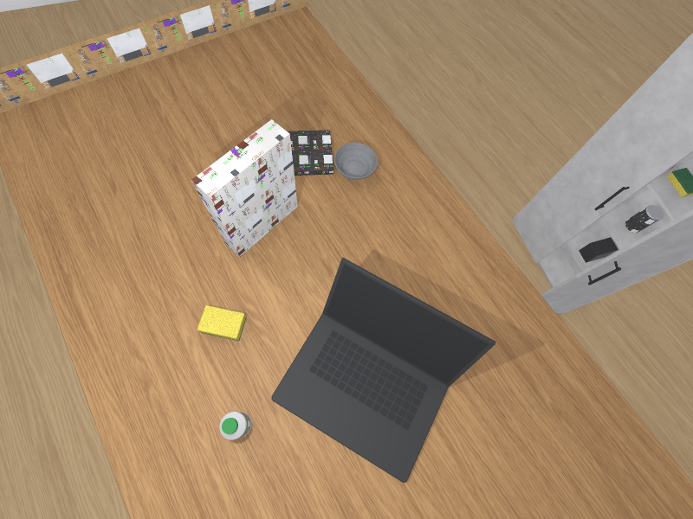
- Please estimate how far the bottle at (235, 425) lies from the bowl at (355, 161). (in inches) Roughly is fine.
- 31 in
- What margin of depth does the laptop at (378, 368) have over the bottle at (235, 425)? (in inches) Roughly is fine.
- 6 in
- what depth is the spot at pixel (324, 153) at
(in inches) Roughly is fine.
- 45 in
- How long would a straight line from the spot at pixel (476, 274) to the sponge at (222, 323) be? (in inches) Roughly is fine.
- 26 in
- Camera-to-spot at pixel (380, 336) range? (in inches) Roughly is fine.
- 36 in
- Identify the one closer to the camera: the sponge at (222, 323) or the bowl at (355, 161).
- The sponge
